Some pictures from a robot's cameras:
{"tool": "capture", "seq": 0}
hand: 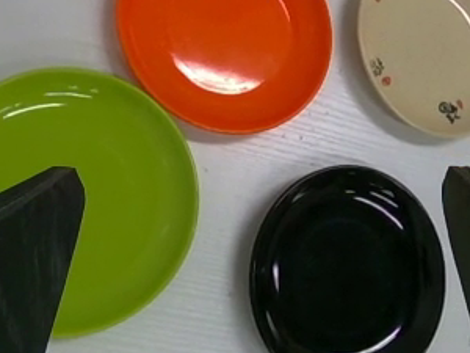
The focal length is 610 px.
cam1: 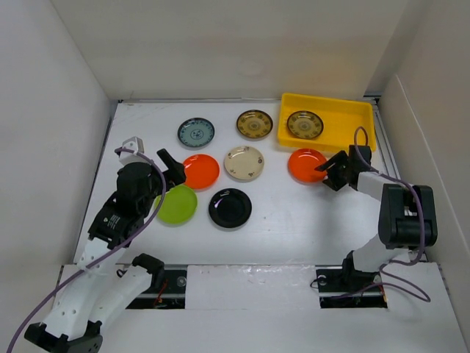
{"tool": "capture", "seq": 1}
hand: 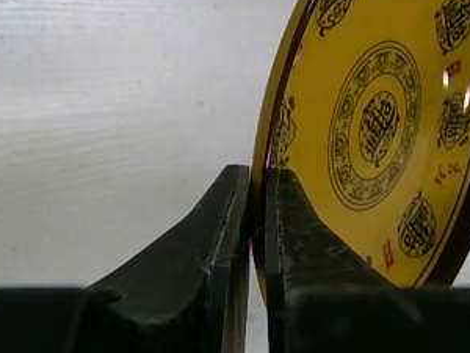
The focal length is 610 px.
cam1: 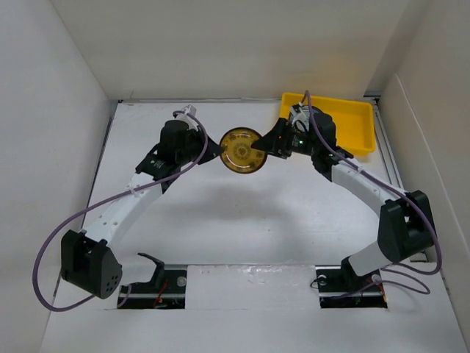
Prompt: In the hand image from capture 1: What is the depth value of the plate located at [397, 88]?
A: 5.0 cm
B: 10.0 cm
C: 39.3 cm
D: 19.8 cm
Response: D

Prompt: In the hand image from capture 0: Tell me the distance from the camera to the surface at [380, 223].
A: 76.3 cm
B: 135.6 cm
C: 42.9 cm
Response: C

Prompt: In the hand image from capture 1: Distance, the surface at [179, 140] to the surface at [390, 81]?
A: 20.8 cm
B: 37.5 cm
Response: A

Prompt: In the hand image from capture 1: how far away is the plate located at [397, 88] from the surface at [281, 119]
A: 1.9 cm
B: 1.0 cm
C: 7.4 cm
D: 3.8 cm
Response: C

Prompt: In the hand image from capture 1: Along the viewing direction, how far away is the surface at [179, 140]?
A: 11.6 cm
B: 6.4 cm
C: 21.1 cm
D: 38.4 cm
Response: D

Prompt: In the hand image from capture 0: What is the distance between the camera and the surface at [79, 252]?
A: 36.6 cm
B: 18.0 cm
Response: A

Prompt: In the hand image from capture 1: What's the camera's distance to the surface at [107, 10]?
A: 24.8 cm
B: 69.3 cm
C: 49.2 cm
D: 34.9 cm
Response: D

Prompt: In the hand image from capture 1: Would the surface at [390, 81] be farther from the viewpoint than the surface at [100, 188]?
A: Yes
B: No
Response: B

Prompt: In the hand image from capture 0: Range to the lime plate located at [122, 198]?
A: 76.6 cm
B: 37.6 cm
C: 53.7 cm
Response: B

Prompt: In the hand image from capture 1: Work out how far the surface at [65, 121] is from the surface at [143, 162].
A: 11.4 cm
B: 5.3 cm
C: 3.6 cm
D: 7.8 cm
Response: B

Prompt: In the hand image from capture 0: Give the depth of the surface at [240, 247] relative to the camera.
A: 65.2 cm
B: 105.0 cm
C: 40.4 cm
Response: C

